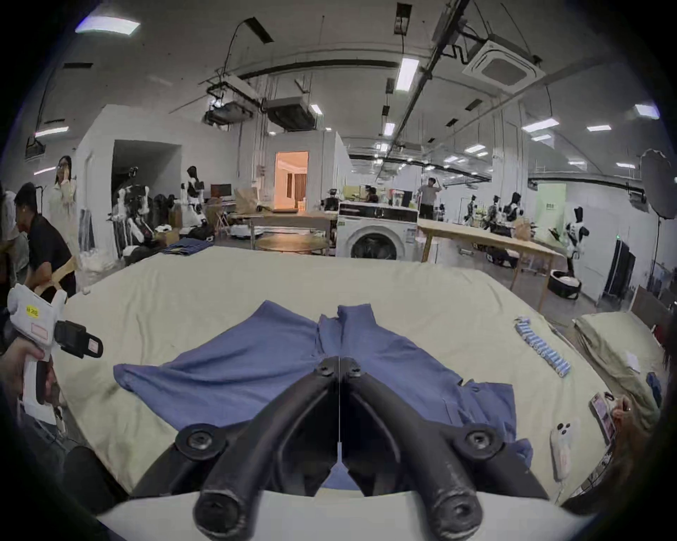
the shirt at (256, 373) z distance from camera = 30cm
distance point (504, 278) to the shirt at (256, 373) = 370cm
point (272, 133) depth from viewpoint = 531cm
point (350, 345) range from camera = 40cm
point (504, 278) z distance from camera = 259cm
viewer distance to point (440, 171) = 673cm
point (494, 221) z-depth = 398cm
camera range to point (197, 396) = 23cm
